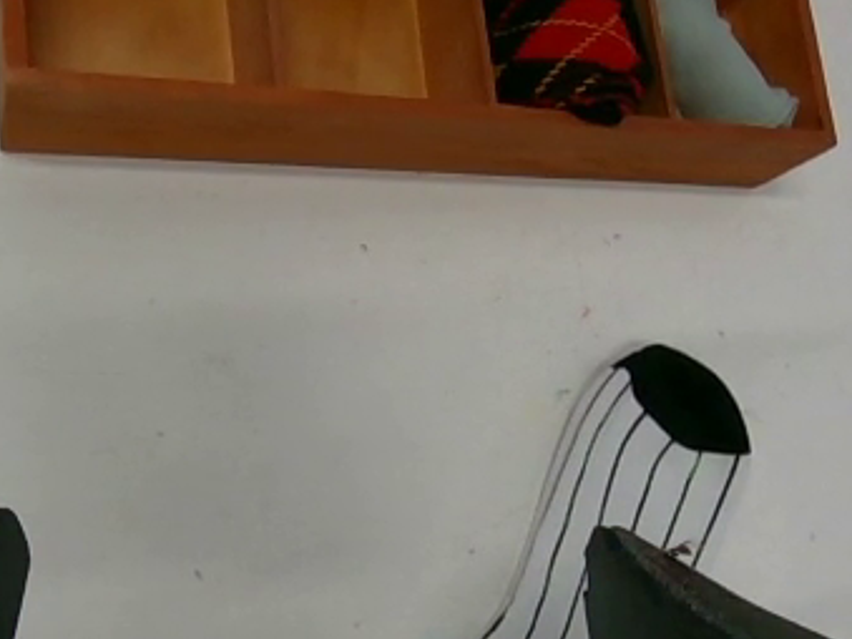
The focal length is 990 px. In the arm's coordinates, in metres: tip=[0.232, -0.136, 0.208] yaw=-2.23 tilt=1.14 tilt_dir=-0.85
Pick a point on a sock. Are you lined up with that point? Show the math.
Sock: pixel (654, 446)
Where the gripper would land if lowered straight down: (98, 597)
Error right in the image ≈ 0.229 m
Error up in the image ≈ 0.071 m
Image right, in the arm's axes = (cos(yaw), sin(yaw)) = (cos(-2.23), sin(-2.23)) = (-0.612, -0.790)
Image up, in the arm's axes = (-sin(yaw), cos(yaw)) = (0.790, -0.612)
Move = error right * image right + error up * image up = 0.229 * (-0.612, -0.790) + 0.071 * (0.790, -0.612) = (-0.084, -0.224) m
Target = tip + move = (0.232, -0.136) + (-0.084, -0.224) = (0.148, -0.360) m
Distance to move = sqrt((-0.084)^2 + (-0.224)^2) = 0.239 m
Lined up (within 0.02 m)? 0.239 >= 0.02, so no
